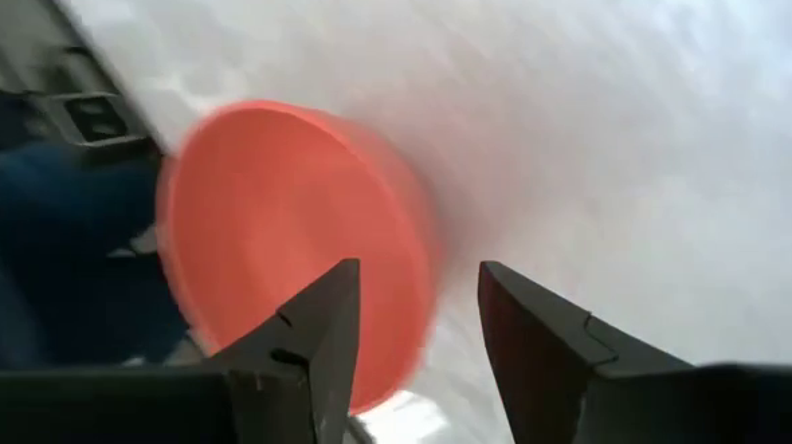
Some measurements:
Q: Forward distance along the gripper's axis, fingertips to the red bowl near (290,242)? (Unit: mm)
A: 139 millimeters
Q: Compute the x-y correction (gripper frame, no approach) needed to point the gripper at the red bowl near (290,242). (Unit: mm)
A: left 62 millimeters, then down 56 millimeters
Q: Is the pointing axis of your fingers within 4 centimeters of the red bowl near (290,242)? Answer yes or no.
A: no
